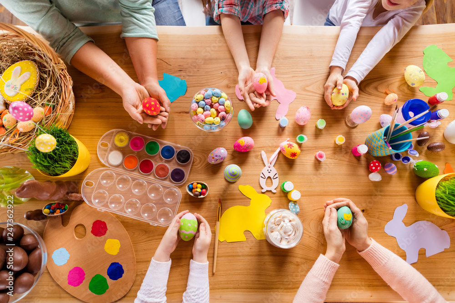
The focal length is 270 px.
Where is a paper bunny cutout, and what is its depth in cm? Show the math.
Position in the image: (417, 235)
Edge pixels: (387, 222), (447, 248)
Size in pixels = sqrt((447 - 387)^2 + (248 - 222)^2) = 65 px
Real size: about 14.4 cm
Distance from the camera = focal length * real size / size in pixels = 270 * 14.4 / 65 = 59.8 cm
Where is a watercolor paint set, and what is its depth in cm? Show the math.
Position in the image: (138, 176)
Edge pixels: (87, 176), (185, 178)
Size in pixels = sqrt((185 - 87)^2 + (178 - 176)^2) = 98 px
Real size: about 22.2 cm
Distance from the camera = focal length * real size / size in pixels = 270 * 22.2 / 98 = 61.2 cm
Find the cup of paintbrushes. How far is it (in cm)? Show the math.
Position in the image: (381, 144)
Edge pixels: (365, 144), (412, 137)
Size in pixels = sqrt((412 - 365)^2 + (144 - 137)^2) = 48 px
Real size: about 10.1 cm
Distance from the camera = focal length * real size / size in pixels = 270 * 10.1 / 48 = 56.8 cm
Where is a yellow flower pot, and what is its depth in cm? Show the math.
Position in the image: (78, 163)
Edge pixels: (50, 177), (88, 151)
Size in pixels = sqrt((88 - 50)^2 + (177 - 151)^2) = 46 px
Real size: about 9.4 cm
Distance from the camera = focal length * real size / size in pixels = 270 * 9.4 / 46 = 55.2 cm
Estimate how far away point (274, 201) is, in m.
0.601
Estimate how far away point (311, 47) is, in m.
0.644
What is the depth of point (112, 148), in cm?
61.4
